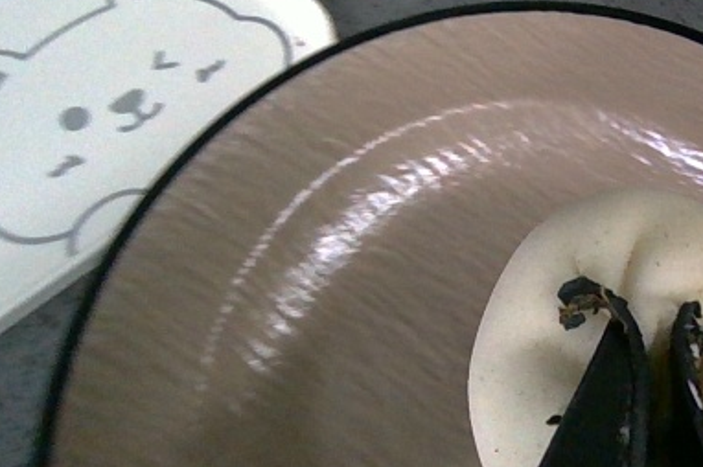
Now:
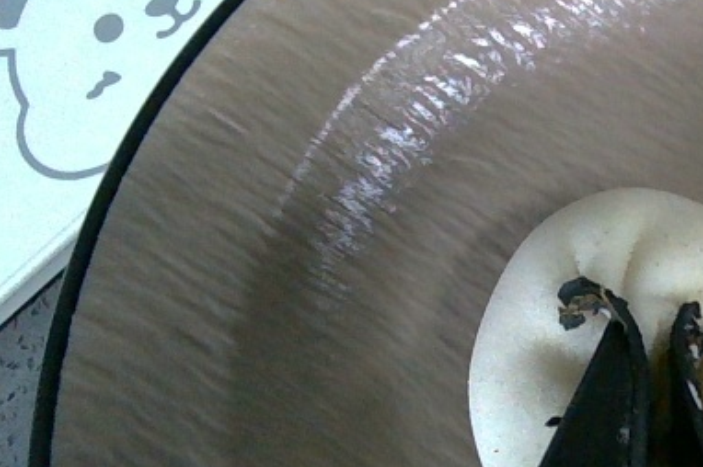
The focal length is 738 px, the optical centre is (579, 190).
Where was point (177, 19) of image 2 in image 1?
[140, 117]
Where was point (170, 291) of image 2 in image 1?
[152, 335]
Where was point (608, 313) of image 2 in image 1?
moved
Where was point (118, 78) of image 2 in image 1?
[81, 161]
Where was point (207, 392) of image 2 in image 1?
[175, 412]
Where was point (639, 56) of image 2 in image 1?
[513, 184]
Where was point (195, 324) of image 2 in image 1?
[170, 360]
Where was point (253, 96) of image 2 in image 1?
[228, 194]
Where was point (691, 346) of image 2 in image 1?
on the gripper
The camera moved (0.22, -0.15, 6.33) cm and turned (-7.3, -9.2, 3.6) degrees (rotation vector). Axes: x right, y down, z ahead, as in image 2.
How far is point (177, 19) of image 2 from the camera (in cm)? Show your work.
Same point in image 1: (140, 117)
Lens distortion: small
Without the rotation = (140, 117) rotated by (7.3, 9.2, -3.6) degrees = (275, 52)
Shift in x = 275 − 177 = 98 px
Pixels from centre = 275 − 579 = -304 px
Depth = (focal length × move right − pixels from centre × move ahead) ÷ shift = (738 × 0.22 − (-304) × 6.33) ÷ 98 = (162.36 − (-1924.32)) ÷ 98 = 2086.68 ÷ 98 = 21.3 cm
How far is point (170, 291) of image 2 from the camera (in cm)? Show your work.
Same point in image 1: (152, 335)
Lens distortion: small
Without the rotation = (152, 335) rotated by (7.3, 9.2, -3.6) degrees = (310, 253)
Shift in x = 310 − 170 = 140 px
Pixels from centre = 310 − 579 = -269 px
Depth = (focal length × move right − pixels from centre × move ahead) ÷ shift = (738 × 0.22 − (-269) × 6.33) ÷ 140 = (162.36 − (-1702.77)) ÷ 140 = 1865.13 ÷ 140 = 13.3 cm
